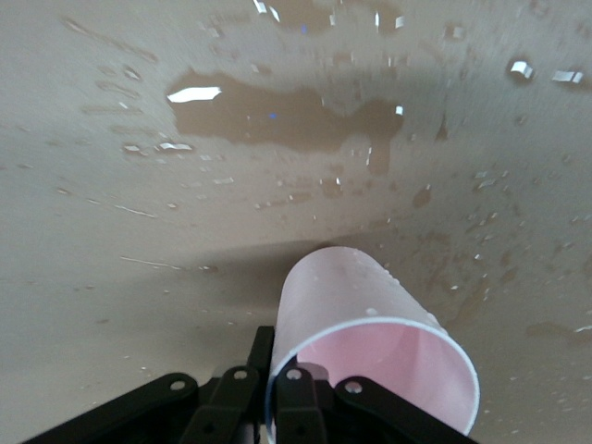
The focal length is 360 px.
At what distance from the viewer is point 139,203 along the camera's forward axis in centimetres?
19.3

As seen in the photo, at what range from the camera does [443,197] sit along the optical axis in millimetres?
198

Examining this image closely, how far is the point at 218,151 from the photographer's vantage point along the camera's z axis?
186 millimetres

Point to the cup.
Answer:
(370, 324)

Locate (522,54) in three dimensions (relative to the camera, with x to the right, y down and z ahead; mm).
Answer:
(110, -85, 176)

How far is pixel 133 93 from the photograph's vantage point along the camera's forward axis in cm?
17.5

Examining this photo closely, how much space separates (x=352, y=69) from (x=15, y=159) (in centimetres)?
17.8

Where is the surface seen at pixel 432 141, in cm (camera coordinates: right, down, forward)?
(7.0, -4.5, 18.8)

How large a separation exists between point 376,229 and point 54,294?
192 millimetres

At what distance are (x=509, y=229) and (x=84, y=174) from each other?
0.777ft

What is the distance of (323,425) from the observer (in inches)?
3.47

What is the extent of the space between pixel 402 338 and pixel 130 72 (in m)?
0.190

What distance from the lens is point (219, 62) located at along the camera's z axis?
172 millimetres

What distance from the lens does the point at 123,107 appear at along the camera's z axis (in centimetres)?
17.7

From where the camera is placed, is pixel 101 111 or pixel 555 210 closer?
pixel 101 111

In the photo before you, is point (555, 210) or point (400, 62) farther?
point (555, 210)

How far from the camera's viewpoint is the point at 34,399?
23.2 centimetres

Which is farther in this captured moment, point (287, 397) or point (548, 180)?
point (548, 180)
